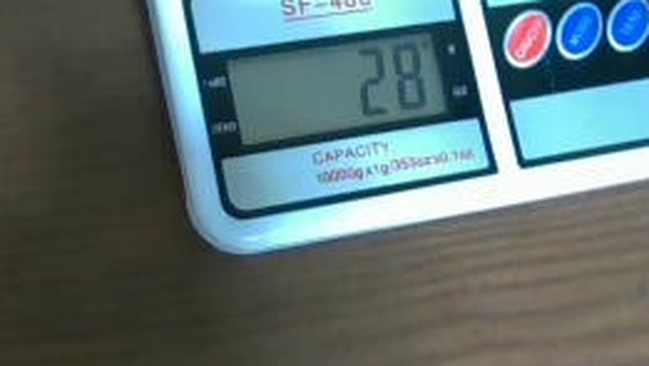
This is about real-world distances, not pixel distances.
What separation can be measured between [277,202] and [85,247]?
0.150ft

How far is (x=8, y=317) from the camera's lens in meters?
0.172

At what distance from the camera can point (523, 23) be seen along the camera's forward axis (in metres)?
0.213

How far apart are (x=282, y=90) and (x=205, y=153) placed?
0.077 feet

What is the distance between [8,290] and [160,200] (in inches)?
1.63

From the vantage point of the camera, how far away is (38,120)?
0.615 ft

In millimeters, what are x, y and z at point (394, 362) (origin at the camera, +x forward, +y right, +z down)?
(197, 16, 43)

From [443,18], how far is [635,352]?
9.6cm

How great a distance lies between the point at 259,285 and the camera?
0.631ft

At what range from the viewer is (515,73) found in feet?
0.687

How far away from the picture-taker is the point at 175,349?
0.182 m

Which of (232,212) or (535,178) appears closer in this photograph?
(232,212)

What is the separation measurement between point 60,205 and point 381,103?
0.079 m

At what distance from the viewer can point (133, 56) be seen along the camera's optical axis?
19.9 cm

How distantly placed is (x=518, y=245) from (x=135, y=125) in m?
0.101

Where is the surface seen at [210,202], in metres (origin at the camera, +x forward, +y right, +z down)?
(0.179, -0.026, 0.004)

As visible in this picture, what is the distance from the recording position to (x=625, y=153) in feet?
0.708

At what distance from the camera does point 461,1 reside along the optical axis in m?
0.208

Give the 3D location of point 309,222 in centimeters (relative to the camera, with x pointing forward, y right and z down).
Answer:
(18.6, -0.4, 0.9)
